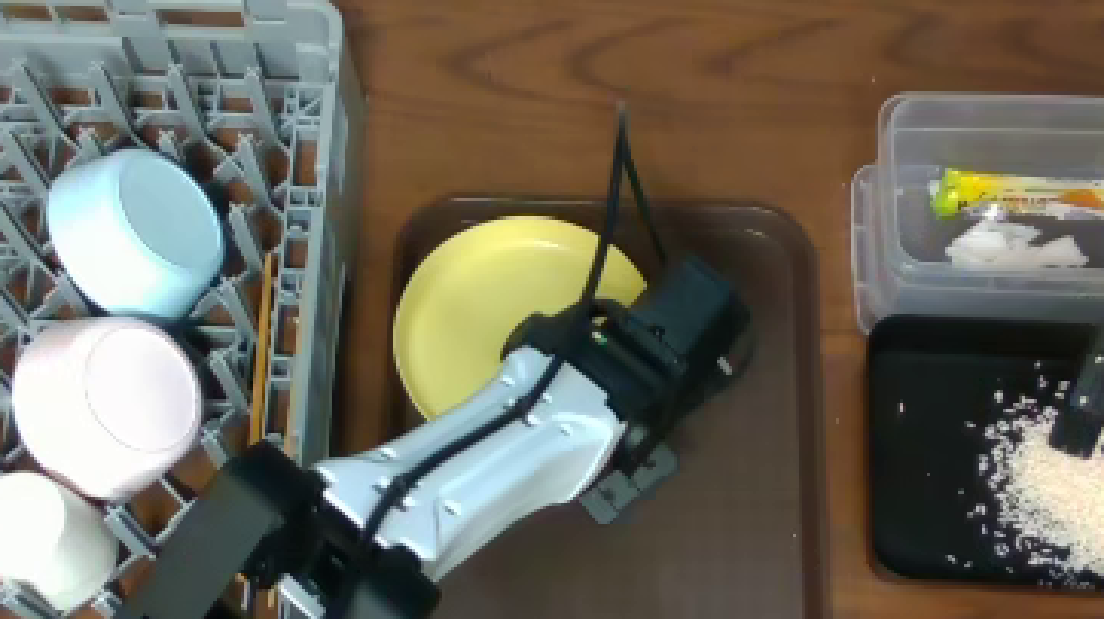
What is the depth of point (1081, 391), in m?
0.67
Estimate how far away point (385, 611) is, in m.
0.48
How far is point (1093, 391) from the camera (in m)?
0.67
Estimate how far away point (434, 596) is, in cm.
48.9
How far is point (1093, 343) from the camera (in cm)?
66.6
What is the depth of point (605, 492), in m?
0.84
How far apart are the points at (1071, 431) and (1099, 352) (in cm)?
4.0
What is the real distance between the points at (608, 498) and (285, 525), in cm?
34.7
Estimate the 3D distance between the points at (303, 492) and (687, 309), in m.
0.29
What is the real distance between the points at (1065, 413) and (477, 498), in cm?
31.1
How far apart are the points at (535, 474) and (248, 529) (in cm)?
14.1
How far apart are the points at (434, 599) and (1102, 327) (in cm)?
37.6
